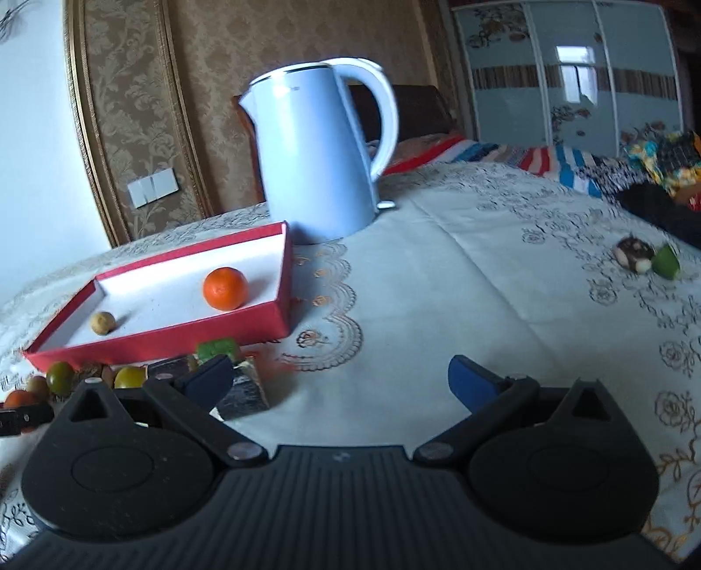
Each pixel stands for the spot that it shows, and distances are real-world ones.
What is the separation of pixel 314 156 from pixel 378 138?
4.645 feet

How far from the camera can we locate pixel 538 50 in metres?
2.17

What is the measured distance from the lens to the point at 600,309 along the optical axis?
0.618ft

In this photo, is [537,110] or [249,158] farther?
[537,110]

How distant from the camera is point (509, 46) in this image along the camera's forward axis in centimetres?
236.0

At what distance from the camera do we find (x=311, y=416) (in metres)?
0.17

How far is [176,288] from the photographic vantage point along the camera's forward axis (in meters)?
0.36

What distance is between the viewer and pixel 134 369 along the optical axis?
0.638 ft

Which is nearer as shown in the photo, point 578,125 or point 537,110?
point 578,125

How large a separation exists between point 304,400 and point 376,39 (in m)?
2.23

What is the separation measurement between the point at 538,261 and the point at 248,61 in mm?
1414

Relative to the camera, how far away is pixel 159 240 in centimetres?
61.8

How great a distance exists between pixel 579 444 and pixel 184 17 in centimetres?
151.9

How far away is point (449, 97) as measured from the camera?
7.907 feet

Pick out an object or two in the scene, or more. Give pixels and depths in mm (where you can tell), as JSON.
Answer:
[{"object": "eggplant slice", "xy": [243, 390], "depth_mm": 168}, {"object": "chestnut", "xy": [632, 257]}, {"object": "tray", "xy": [166, 337], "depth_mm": 230}]

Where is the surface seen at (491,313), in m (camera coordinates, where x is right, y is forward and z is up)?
(0.111, 0.220, -0.026)

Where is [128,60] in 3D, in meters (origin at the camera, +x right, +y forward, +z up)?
(-0.733, 0.765, 0.750)
